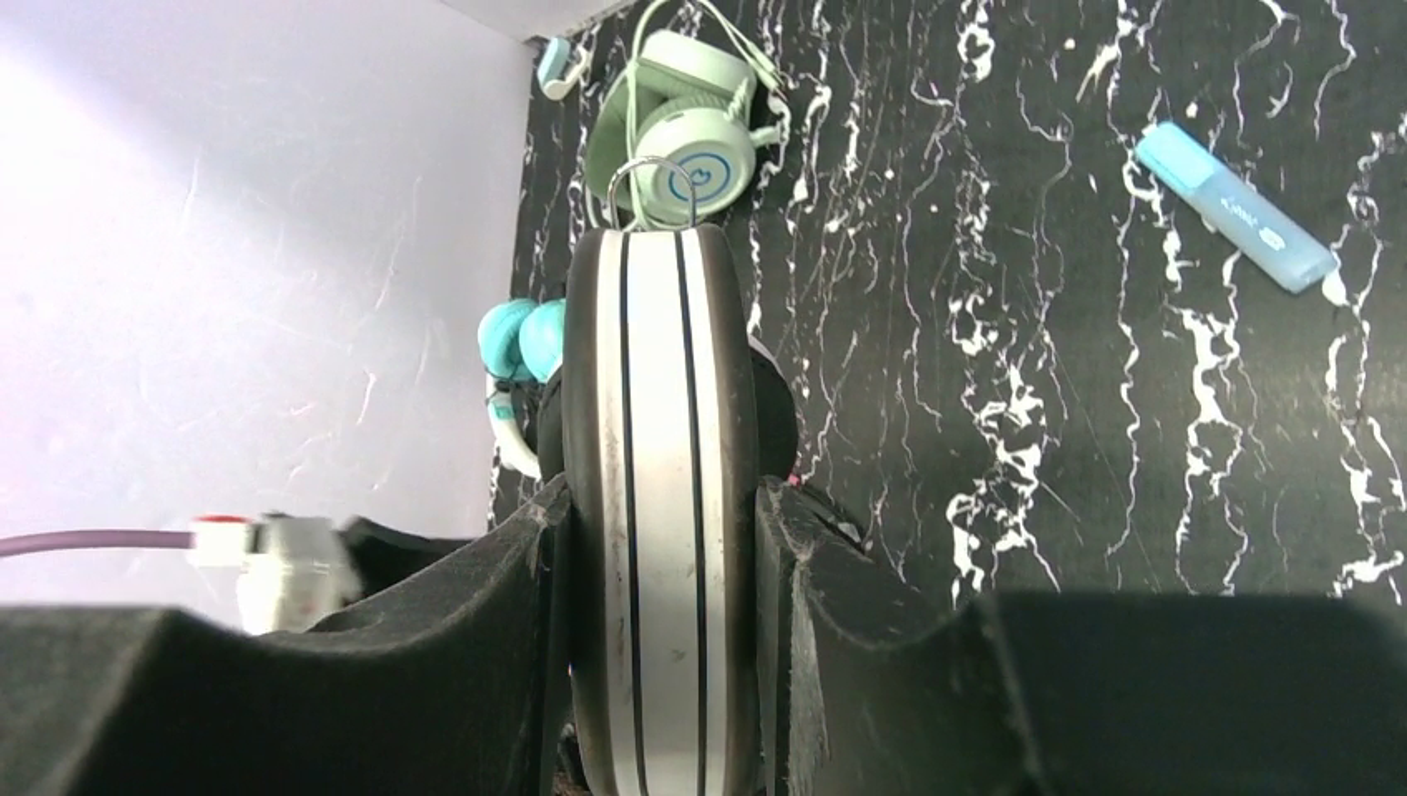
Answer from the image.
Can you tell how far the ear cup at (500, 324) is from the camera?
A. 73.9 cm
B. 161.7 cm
A. 73.9 cm
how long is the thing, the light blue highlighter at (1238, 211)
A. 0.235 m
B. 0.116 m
B. 0.116 m
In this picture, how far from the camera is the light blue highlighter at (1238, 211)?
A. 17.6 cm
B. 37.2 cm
B. 37.2 cm
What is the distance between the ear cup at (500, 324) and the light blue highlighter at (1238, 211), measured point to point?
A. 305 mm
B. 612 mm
B. 612 mm
